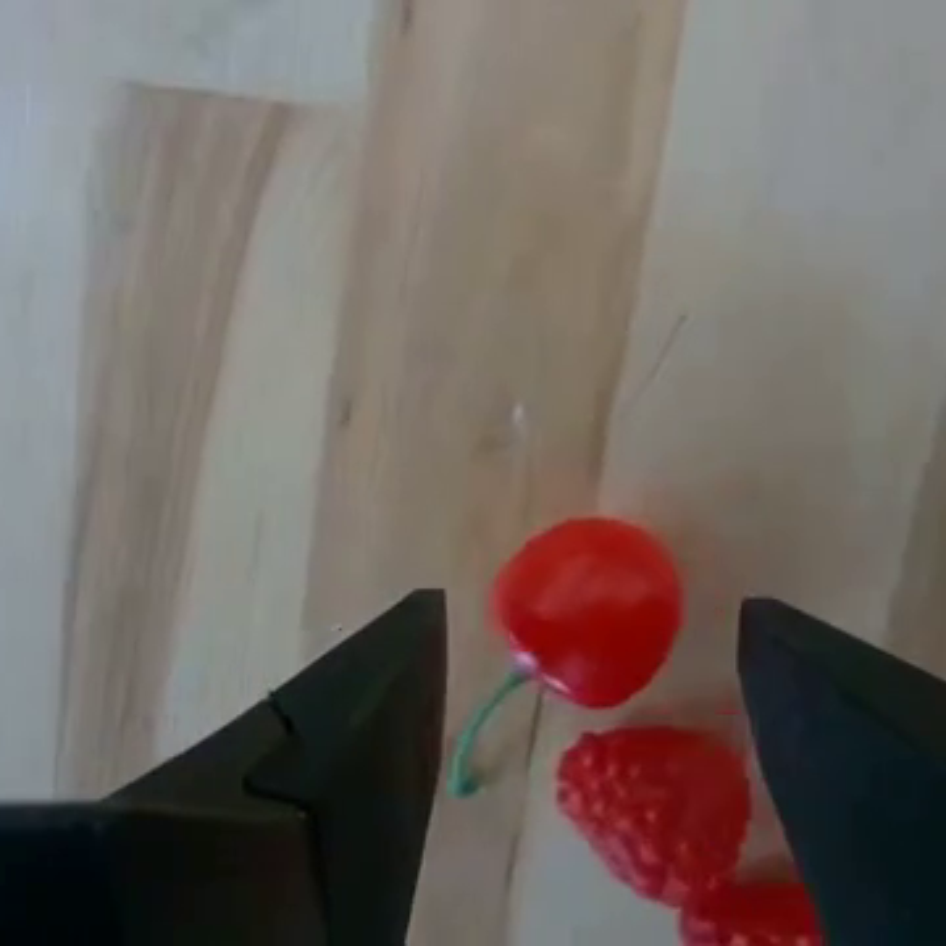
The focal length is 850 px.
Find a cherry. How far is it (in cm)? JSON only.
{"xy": [589, 605], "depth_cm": 11.2}
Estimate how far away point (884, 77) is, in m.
0.11
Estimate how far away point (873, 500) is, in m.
0.12
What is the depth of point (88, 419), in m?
0.14
